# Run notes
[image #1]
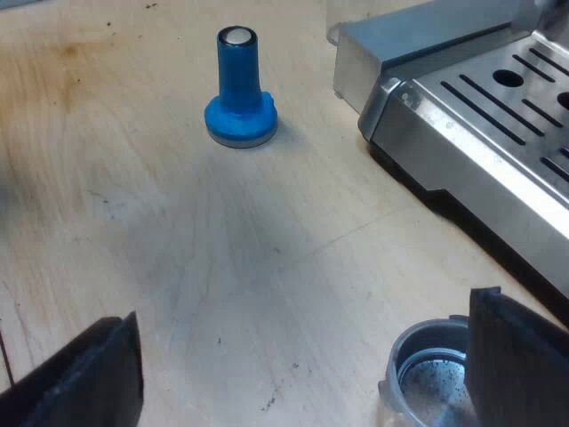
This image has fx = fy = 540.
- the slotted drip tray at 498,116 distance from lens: 12.4 inches
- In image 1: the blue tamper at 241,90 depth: 13.9 inches
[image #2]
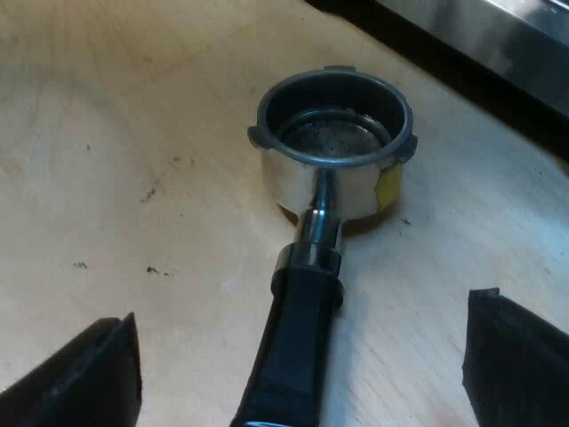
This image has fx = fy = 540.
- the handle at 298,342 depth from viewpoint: 6.6 inches
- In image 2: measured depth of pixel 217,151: 9.8 inches
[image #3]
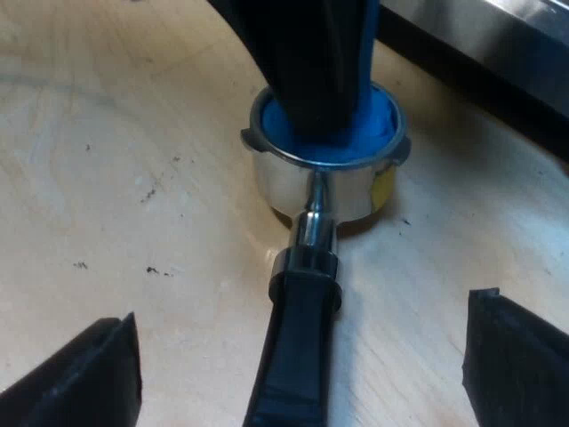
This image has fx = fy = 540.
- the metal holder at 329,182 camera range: 7.7 inches
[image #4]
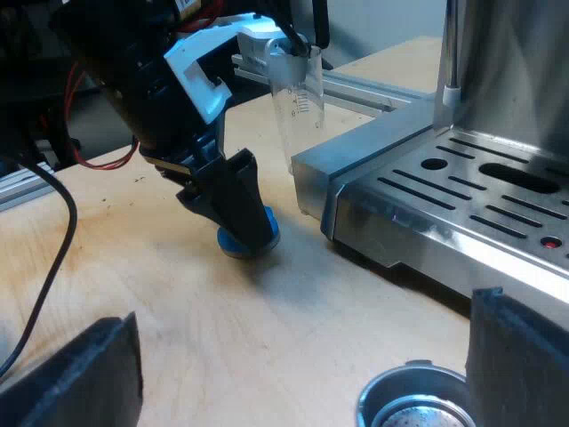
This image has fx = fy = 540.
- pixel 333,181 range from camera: 16.1 inches
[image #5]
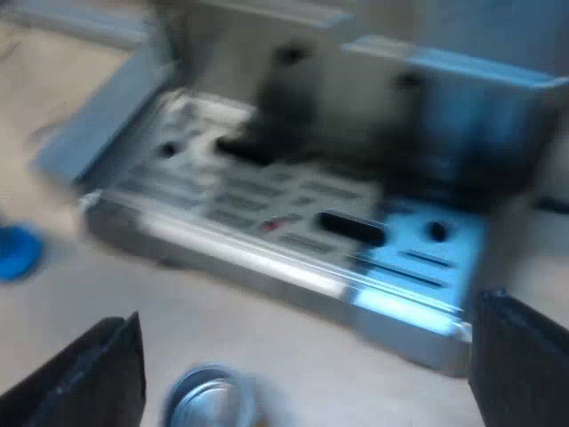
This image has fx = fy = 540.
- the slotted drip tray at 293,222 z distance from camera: 15.3 inches
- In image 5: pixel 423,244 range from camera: 14.5 inches
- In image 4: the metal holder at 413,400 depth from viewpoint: 10.6 inches
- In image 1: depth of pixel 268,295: 11.6 inches
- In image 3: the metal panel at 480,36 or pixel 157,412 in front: pixel 157,412
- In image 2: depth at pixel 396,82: 11.1 inches
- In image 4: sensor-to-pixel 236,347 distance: 13.7 inches
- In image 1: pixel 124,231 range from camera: 12.6 inches
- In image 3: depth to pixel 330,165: 7.5 inches
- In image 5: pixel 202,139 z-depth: 17.5 inches
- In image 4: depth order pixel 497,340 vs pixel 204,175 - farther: pixel 204,175
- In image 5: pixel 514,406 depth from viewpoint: 3.5 inches
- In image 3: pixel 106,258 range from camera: 8.5 inches
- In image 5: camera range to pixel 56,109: 22.2 inches
